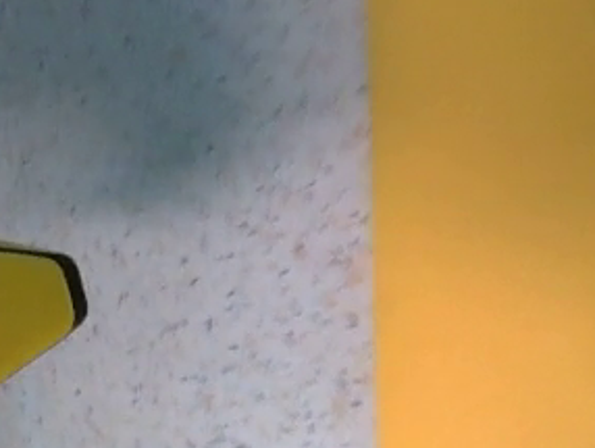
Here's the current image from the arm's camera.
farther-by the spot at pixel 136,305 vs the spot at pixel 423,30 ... 9.2 cm
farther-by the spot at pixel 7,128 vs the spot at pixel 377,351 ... 13.2 cm
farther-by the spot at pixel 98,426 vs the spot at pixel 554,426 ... 13.2 cm
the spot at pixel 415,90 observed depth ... 19.0 cm
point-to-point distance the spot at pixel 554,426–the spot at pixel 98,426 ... 18.6 cm
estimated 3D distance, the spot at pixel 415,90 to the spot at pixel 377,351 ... 6.5 cm
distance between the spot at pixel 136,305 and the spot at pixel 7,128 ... 10.8 cm
